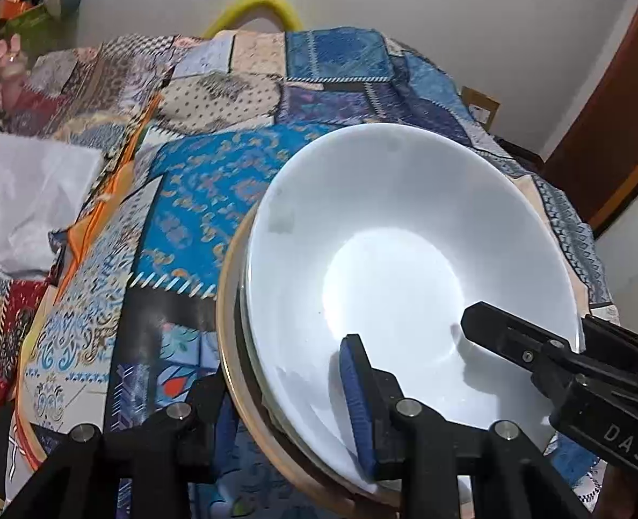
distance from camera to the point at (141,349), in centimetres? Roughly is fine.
about 20 cm

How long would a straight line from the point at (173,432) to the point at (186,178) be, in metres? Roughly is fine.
about 0.29 m

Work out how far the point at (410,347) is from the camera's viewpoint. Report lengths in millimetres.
about 138 mm

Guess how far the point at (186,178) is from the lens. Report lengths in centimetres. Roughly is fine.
about 31 cm

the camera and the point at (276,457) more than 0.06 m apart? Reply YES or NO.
YES

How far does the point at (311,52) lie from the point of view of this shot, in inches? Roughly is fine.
about 28 in

